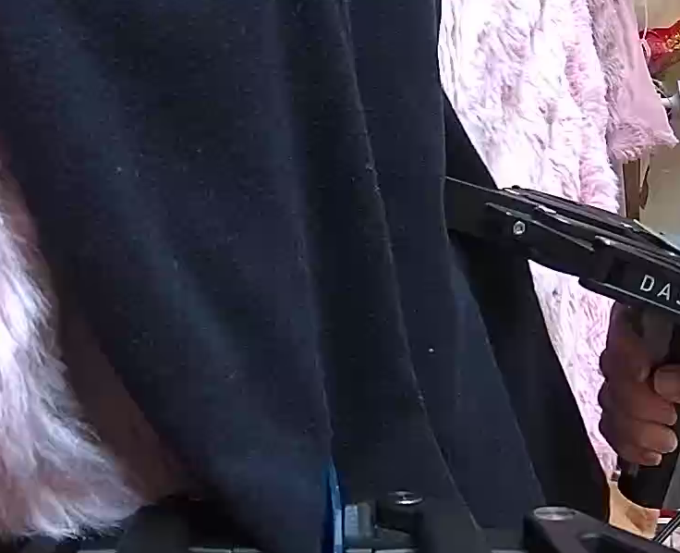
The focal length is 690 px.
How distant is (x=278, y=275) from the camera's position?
0.11m

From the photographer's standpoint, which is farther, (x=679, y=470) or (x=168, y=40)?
(x=679, y=470)

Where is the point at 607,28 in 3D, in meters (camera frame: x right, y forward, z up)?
(0.387, 0.906, 0.360)

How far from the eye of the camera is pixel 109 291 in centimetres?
8.8

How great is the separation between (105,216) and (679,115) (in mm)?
1828

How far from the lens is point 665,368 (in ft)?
1.04

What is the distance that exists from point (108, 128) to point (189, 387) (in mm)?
38

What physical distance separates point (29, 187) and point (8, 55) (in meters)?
0.02

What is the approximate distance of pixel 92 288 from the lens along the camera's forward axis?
0.286 ft

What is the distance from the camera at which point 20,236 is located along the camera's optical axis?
84mm

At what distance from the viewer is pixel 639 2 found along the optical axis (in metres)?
1.88

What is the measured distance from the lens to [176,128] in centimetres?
9.5

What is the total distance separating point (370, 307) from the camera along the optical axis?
0.14m

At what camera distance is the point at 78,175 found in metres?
0.09

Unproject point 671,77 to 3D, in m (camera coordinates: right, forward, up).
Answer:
(1.048, 1.953, 0.635)

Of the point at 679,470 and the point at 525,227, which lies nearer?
the point at 525,227

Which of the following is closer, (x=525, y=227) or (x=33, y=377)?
(x=33, y=377)

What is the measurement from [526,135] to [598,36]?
2.073 feet

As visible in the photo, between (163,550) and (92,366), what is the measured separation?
27 millimetres

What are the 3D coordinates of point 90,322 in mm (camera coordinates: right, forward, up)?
(-33, 88, -6)

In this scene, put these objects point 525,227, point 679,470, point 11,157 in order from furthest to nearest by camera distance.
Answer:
point 679,470 > point 525,227 > point 11,157

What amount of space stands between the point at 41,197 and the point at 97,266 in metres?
0.01

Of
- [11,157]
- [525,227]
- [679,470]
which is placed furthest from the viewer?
[679,470]
